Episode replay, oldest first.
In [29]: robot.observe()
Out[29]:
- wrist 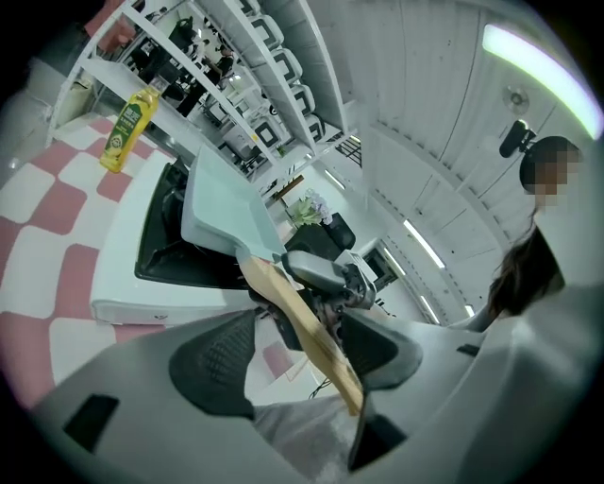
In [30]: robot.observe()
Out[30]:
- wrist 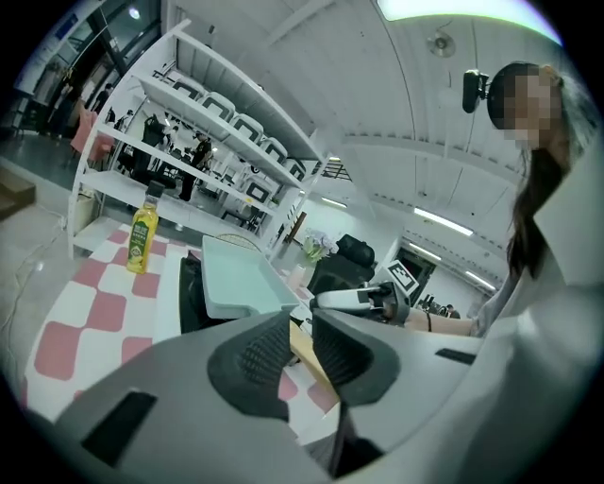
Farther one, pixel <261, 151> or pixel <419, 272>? pixel <419, 272>
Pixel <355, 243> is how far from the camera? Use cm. 117
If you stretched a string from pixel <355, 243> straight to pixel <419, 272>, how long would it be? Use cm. 585
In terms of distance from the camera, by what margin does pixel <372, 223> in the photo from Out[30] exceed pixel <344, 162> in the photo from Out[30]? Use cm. 188
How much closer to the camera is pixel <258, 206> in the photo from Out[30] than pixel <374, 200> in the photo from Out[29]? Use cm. 240
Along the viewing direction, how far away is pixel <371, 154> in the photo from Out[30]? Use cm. 231
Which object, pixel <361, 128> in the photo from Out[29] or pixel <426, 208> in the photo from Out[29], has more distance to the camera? pixel <426, 208> in the photo from Out[29]
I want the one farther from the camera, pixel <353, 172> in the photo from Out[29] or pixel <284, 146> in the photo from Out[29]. pixel <353, 172> in the photo from Out[29]
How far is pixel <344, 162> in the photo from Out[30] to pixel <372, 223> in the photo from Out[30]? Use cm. 261
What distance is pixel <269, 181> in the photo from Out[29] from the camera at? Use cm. 185
